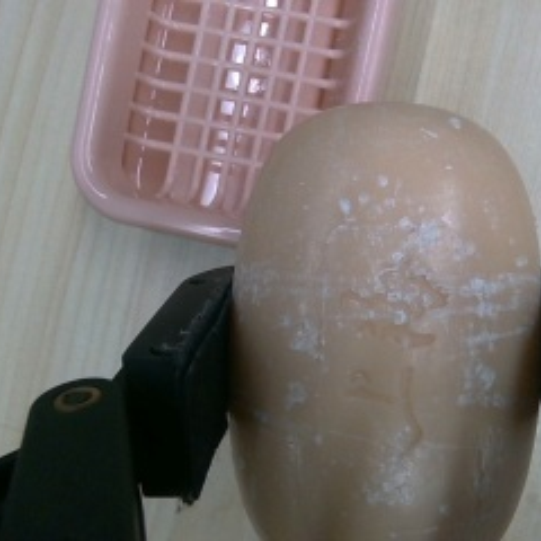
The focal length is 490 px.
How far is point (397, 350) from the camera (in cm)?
7.3
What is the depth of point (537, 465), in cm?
16.8
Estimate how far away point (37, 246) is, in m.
0.179
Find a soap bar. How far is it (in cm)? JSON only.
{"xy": [386, 289], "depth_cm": 7.4}
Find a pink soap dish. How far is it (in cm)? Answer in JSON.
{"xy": [213, 73], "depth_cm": 15.9}
